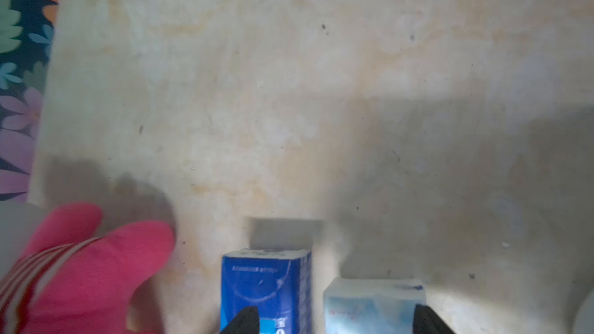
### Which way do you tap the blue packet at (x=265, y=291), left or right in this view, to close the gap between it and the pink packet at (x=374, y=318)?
right

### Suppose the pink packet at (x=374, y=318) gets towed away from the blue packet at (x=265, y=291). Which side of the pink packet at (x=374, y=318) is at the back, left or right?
left

